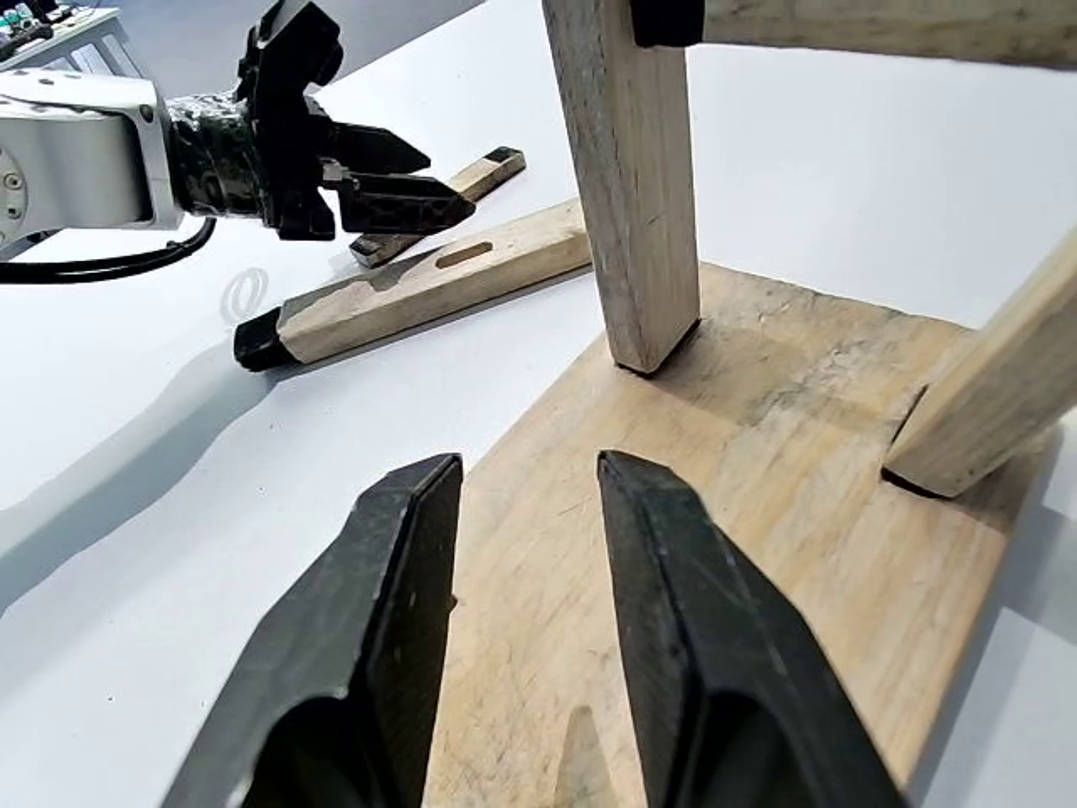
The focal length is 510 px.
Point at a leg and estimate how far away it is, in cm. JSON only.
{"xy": [623, 91], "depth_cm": 12.9}
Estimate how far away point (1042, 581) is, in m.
0.142
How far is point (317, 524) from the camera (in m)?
0.215
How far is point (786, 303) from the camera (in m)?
0.195
